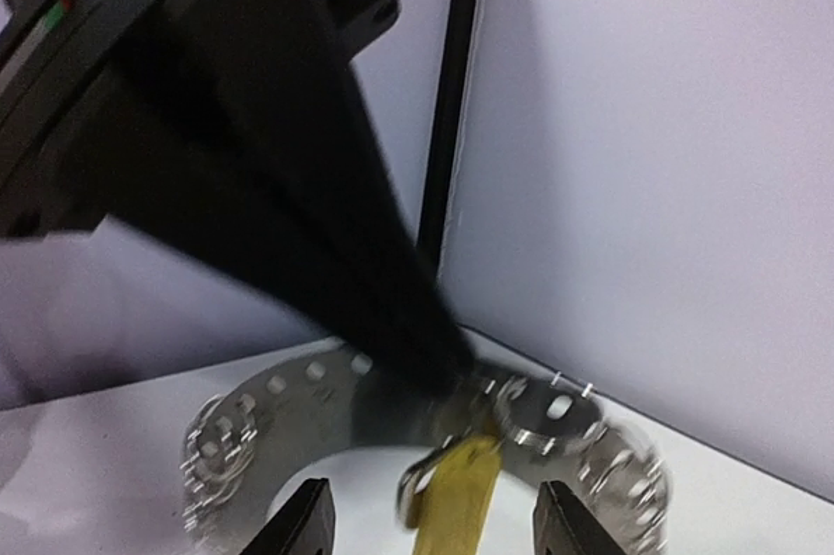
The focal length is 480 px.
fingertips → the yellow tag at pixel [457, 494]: 0.6 centimetres
